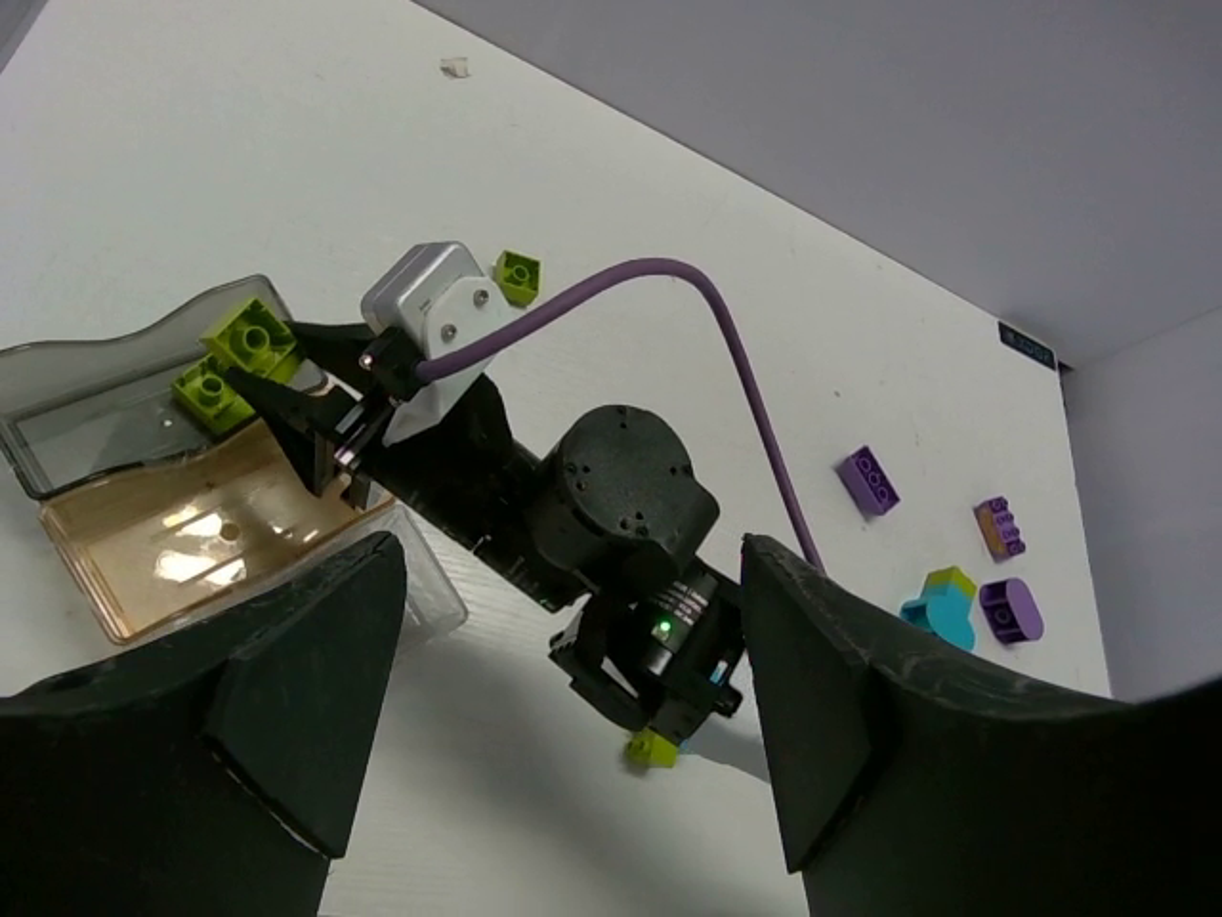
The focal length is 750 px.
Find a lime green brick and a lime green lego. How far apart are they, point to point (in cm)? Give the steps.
Lime green brick: at (252, 342), depth ≈ 38.3 cm
Lime green lego: at (646, 749), depth ≈ 50.8 cm
Gap across the image ≈ 33.1 cm
Depth gap = 50.8 − 38.3 = 12.5 cm
Total distance = √(gap across the image² + depth gap²) = √(33.1² + 12.5²) = 35.4 cm
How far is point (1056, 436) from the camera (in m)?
0.92
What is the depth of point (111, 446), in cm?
43.8
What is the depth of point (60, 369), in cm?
41.1
